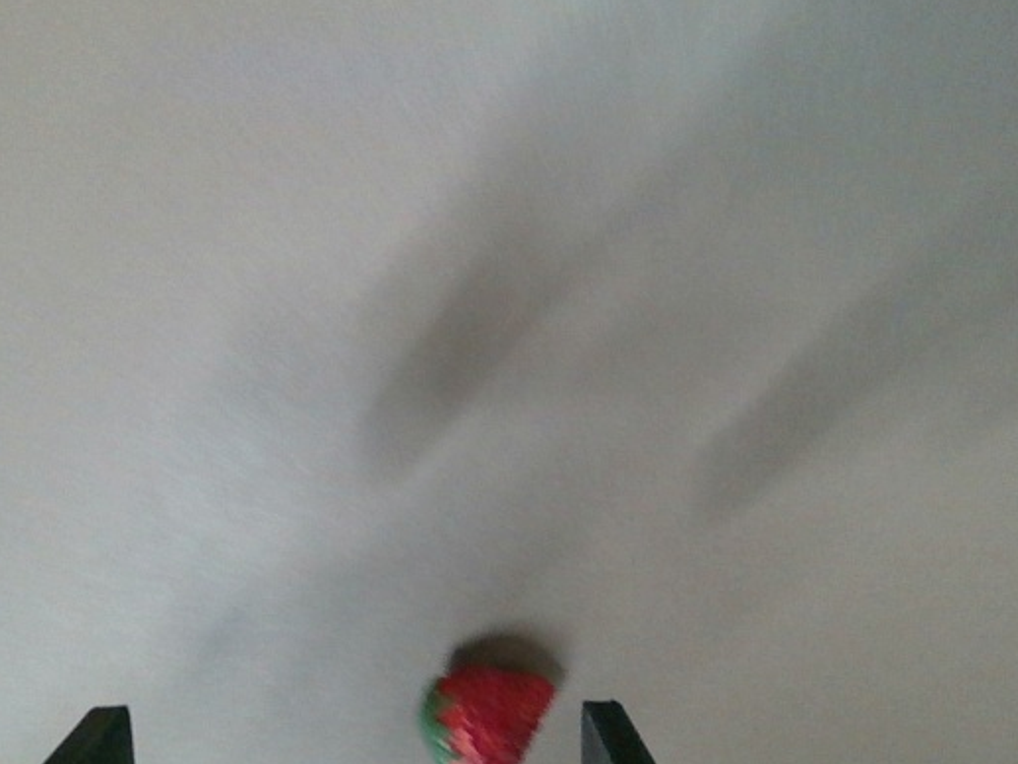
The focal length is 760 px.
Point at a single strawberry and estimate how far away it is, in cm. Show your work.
Position in the image: (489, 721)
Edges: (423, 705), (535, 733)
Size in the image = √((535 - 423)² + (733 - 705)²) = 115 px
Real size ≈ 3.6 cm
Depth = focal length · real size / size in the image = 760 · 3.6 / 115 = 23.8 cm
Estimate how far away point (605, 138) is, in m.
0.18
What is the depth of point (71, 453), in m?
0.23
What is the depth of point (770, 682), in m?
0.22
